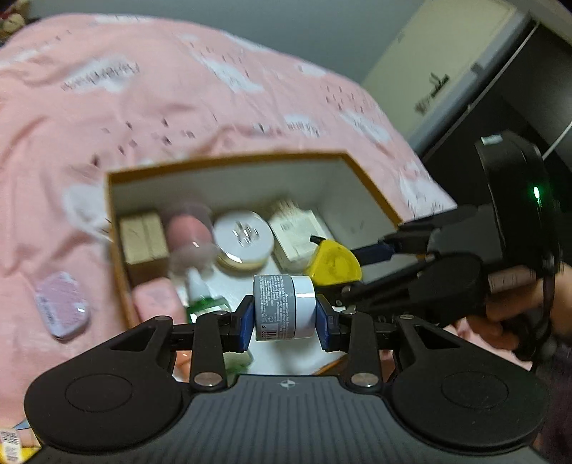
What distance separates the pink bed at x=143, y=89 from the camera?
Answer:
39.4 cm
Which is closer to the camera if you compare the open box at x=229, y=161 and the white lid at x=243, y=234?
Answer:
The open box
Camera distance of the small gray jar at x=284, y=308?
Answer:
13.4 cm
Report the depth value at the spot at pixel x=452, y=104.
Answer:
167.0 cm
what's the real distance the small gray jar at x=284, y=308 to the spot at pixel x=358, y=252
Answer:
13.0 cm
